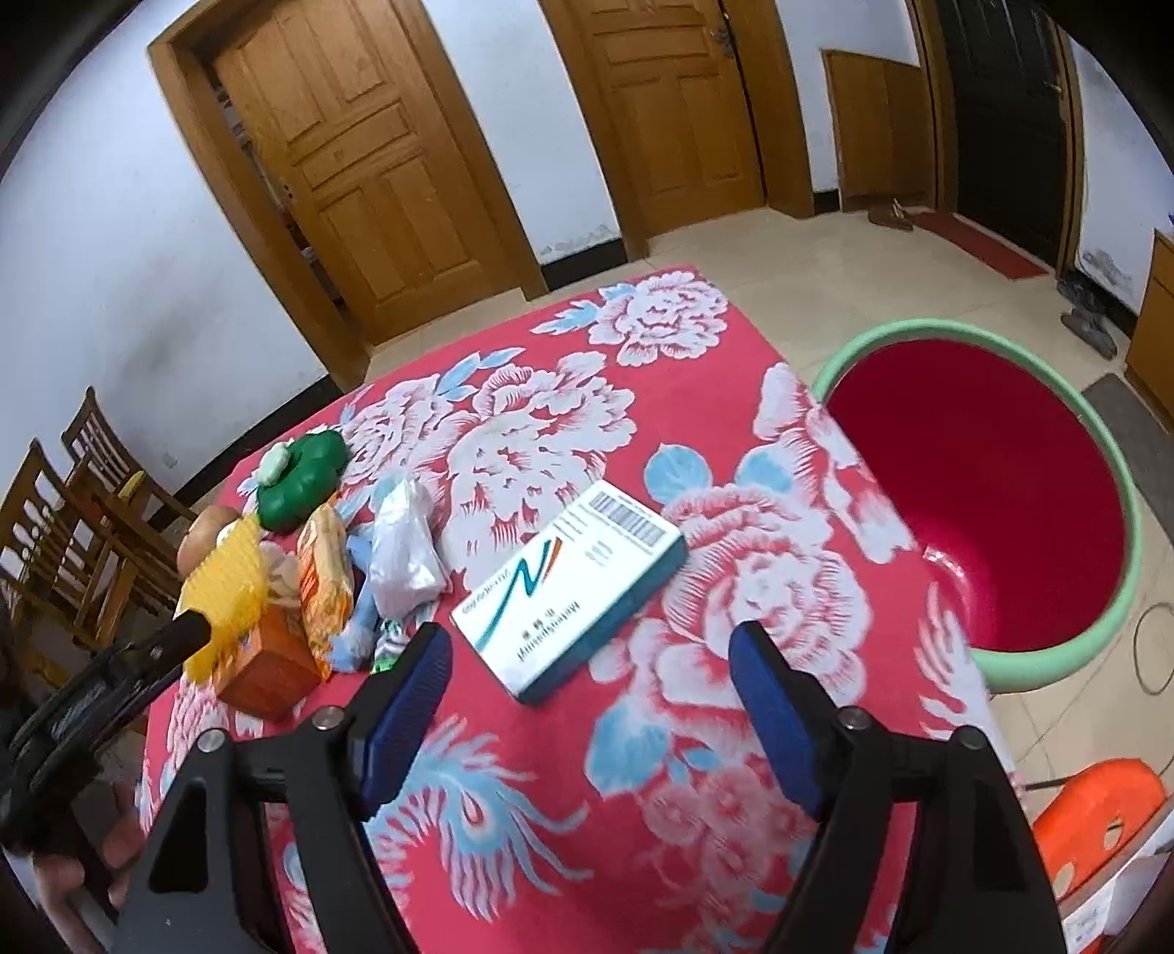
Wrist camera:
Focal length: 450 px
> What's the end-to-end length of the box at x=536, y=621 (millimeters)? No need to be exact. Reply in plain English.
The overall length of the box at x=536, y=621 works out to 88 mm.
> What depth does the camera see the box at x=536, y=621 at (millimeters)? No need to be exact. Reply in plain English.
The camera is separated from the box at x=536, y=621 by 164 mm.
